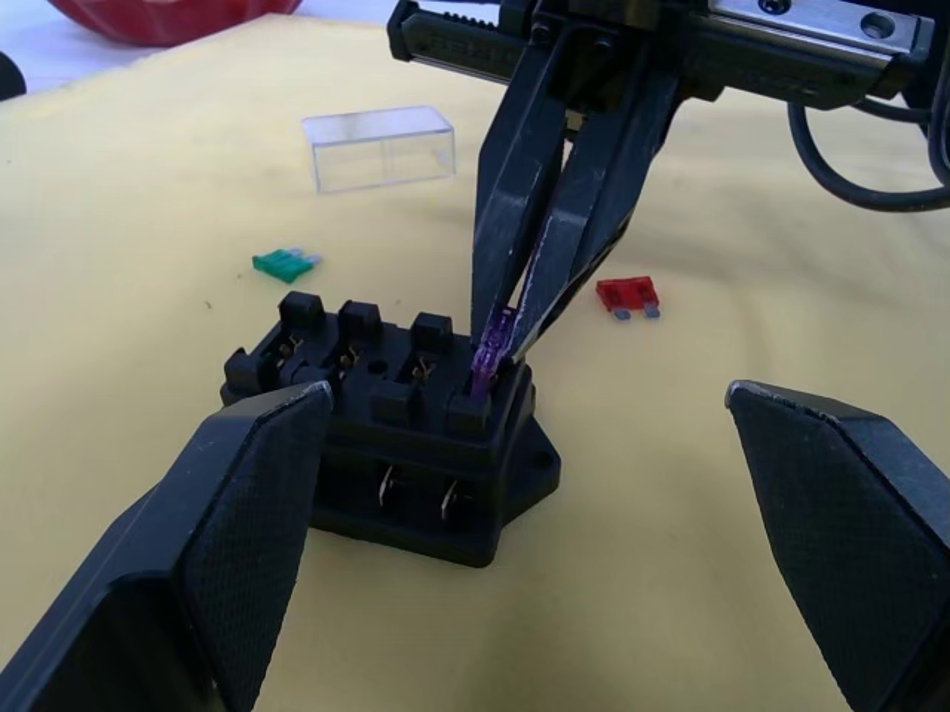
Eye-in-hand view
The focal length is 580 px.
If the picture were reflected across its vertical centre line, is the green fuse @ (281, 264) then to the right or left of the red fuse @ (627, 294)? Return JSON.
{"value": "right"}
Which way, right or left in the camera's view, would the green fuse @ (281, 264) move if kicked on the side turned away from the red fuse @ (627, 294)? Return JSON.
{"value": "right"}
